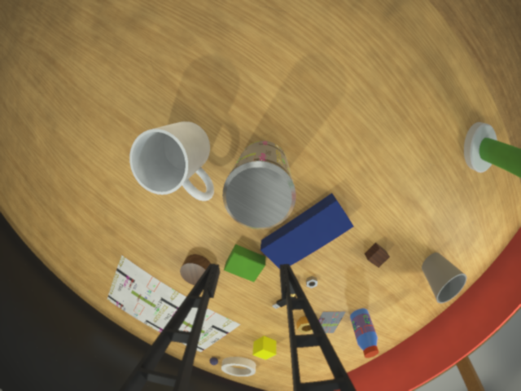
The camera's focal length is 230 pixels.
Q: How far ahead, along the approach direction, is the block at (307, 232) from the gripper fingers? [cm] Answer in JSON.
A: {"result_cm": 18.0}
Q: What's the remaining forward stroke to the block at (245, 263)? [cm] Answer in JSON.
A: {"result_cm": 18.8}
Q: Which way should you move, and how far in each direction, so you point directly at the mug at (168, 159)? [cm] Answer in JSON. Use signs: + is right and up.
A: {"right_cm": -13.2, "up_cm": 2.1}
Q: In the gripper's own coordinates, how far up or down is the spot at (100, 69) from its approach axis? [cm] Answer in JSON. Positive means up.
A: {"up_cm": 17.6}
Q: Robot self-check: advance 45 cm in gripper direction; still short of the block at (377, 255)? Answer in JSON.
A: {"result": false}
